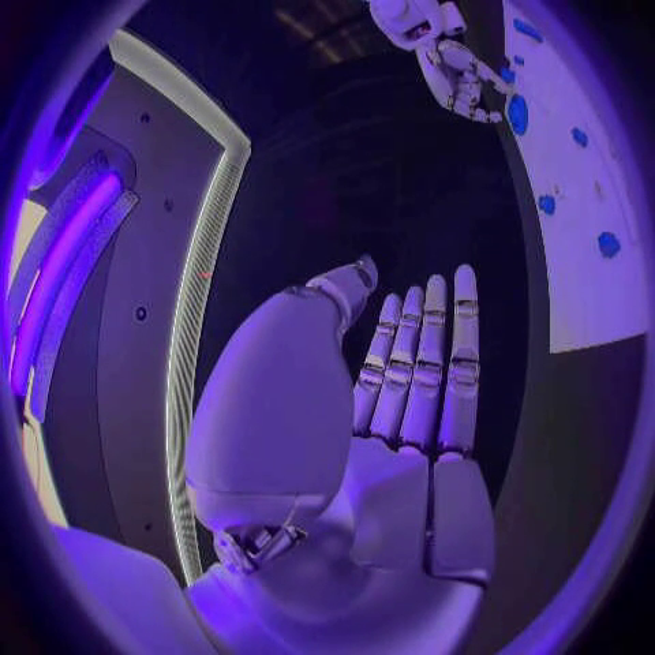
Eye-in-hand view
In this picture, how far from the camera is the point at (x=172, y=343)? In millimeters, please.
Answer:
about 897 mm
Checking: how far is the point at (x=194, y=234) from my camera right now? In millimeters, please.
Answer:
about 999 mm
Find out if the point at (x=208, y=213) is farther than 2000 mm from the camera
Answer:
no
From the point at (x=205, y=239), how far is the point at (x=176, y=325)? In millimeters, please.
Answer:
about 489 mm
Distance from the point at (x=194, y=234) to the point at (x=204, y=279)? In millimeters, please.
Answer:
about 288 mm
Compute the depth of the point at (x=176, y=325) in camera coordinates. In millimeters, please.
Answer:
about 912 mm
